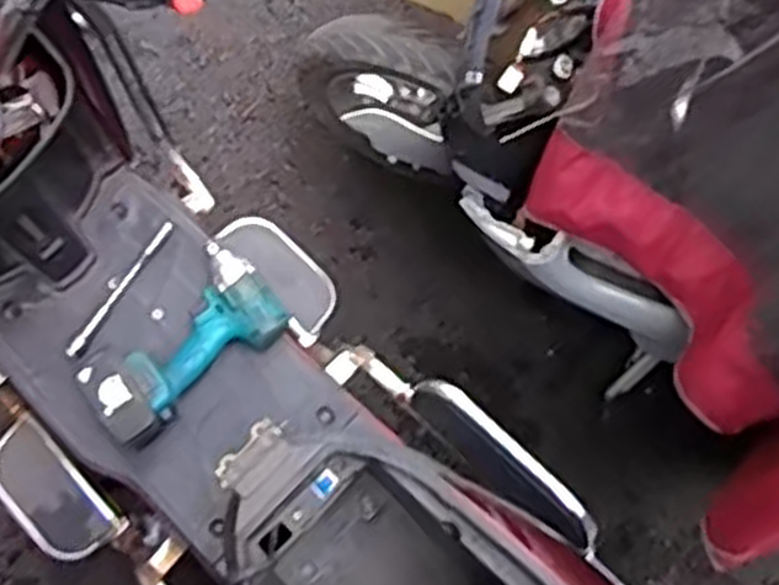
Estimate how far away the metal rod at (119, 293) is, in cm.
117.7
